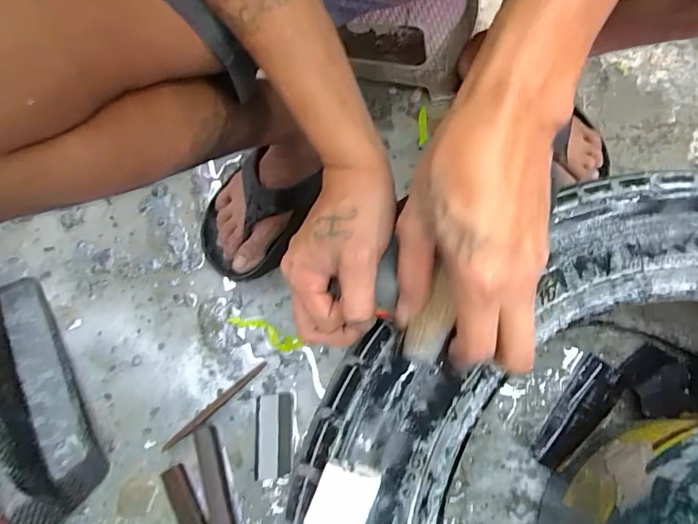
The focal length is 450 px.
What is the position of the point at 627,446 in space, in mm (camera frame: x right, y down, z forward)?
(235, 156, 356)

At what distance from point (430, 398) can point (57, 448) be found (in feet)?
1.463

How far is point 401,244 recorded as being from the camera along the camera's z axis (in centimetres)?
25.0

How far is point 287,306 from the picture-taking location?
561mm

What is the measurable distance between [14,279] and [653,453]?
0.717m

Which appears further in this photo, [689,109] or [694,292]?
[689,109]

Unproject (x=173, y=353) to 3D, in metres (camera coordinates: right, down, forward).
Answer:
(-0.207, 0.109, 0.567)

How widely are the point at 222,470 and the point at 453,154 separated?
0.465m

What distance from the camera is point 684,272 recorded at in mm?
314

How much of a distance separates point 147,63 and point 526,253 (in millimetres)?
229

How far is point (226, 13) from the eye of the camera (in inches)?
10.75

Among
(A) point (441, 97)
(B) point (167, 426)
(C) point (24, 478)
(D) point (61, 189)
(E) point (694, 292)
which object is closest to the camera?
(D) point (61, 189)

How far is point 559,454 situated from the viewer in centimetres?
47.2

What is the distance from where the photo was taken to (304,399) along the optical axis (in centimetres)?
54.3

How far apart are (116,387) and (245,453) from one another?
17.8 centimetres

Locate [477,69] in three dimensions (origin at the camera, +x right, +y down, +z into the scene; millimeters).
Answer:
(62, -93, 211)

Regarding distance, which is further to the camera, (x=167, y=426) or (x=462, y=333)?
(x=167, y=426)

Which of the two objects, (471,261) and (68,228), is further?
(68,228)

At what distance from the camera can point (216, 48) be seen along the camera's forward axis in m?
0.294

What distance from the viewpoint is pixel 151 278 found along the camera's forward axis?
1.947ft

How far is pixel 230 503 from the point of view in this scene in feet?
1.684

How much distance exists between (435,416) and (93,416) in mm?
442

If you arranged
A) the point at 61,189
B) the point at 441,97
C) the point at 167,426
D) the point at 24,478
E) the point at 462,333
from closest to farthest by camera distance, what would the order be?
the point at 462,333 < the point at 61,189 < the point at 24,478 < the point at 167,426 < the point at 441,97
